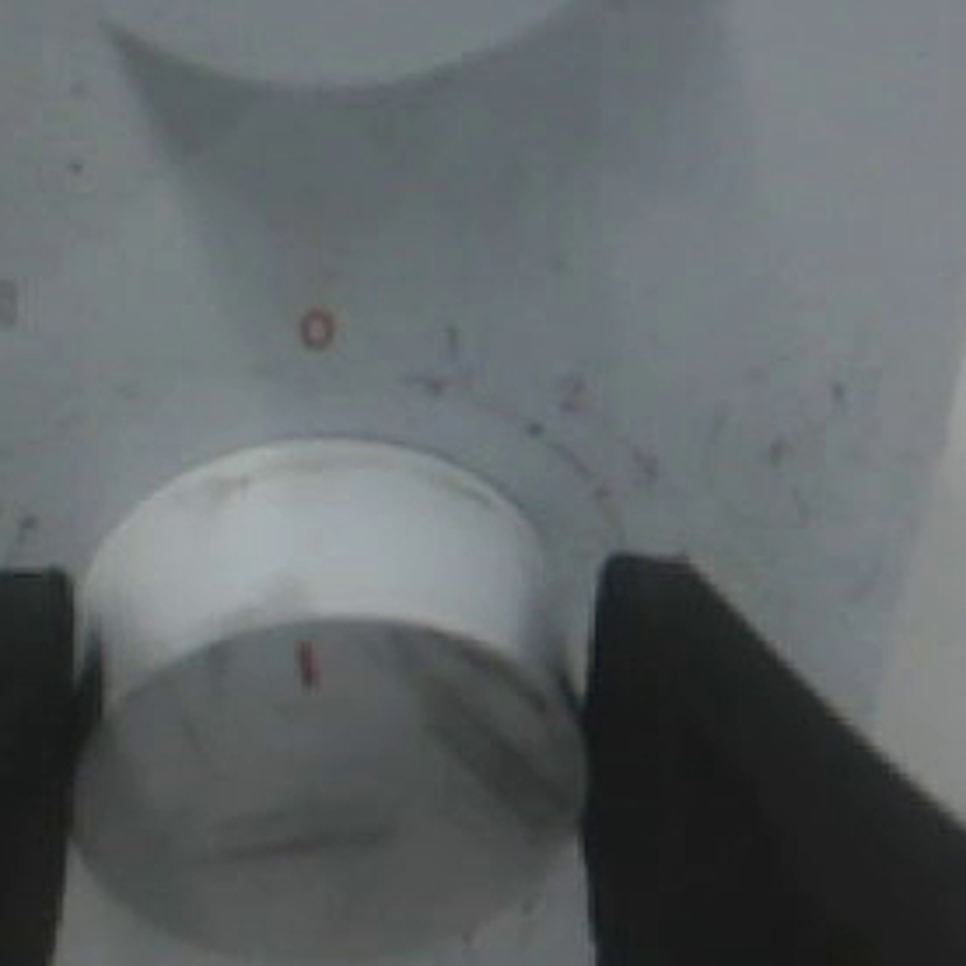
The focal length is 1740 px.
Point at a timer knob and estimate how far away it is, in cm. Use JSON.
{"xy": [327, 778], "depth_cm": 11.9}
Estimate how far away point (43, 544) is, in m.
0.129
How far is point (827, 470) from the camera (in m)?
0.131
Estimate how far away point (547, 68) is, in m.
0.111
